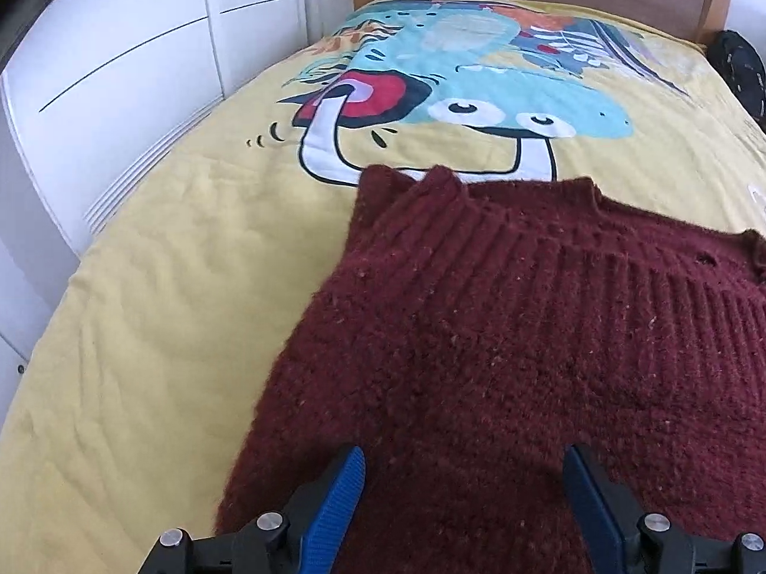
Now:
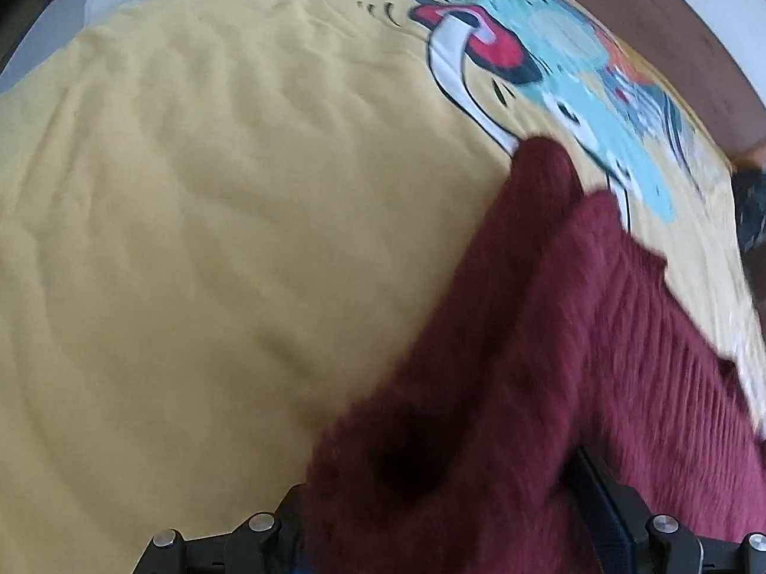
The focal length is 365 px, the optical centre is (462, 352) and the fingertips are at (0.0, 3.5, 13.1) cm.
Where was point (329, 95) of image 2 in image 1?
[229, 245]
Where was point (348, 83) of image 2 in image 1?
[242, 225]
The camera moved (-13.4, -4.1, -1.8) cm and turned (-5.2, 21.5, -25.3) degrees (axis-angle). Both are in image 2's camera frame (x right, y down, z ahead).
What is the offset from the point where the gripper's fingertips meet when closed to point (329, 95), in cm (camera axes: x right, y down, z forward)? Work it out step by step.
Same point in image 1: (229, 245)
Lens distortion: too large to triangulate
Depth by eye ≈ 18.9 cm
Right of the camera ≈ -9.0 cm
Down from the camera ≈ -17.4 cm
Offset = (right, down, depth) - fingertips = (-9.0, -17.4, 18.9) - (0.0, 3.5, 13.1) = (-9.0, -20.9, 5.8) cm
Between the fingers? no
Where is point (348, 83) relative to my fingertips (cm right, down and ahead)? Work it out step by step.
Same point in image 1: (242, 225)
Lens distortion: too large to triangulate
Depth by eye ≈ 20.2 cm
Right of the camera ≈ -8.3 cm
Down from the camera ≈ -19.6 cm
Offset = (right, down, depth) - fingertips = (-8.3, -19.6, 20.2) - (0.0, 3.5, 13.1) = (-8.3, -23.1, 7.1) cm
Between the fingers? no
